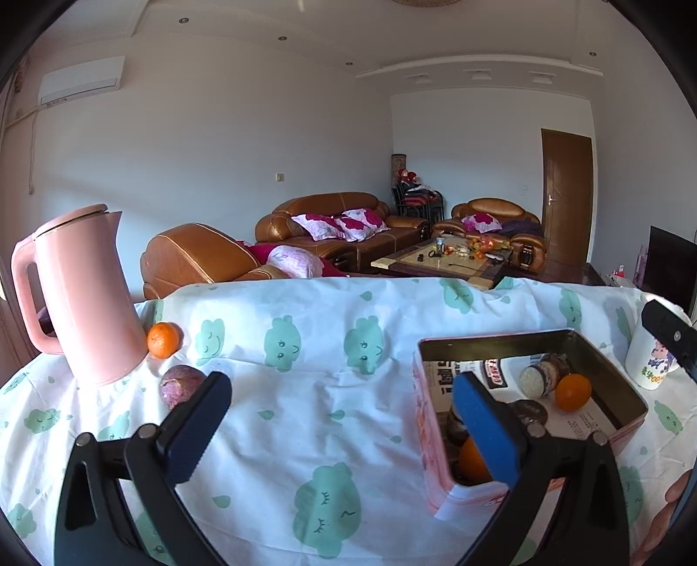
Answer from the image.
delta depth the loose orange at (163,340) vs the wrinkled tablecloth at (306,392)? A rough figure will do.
0.04 meters.

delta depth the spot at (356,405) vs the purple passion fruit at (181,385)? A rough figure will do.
0.04 meters.

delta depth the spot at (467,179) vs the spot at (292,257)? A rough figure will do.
2.30 meters.

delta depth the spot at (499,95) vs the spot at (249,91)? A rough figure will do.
0.70 meters.

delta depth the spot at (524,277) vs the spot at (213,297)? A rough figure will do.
2.31 meters.

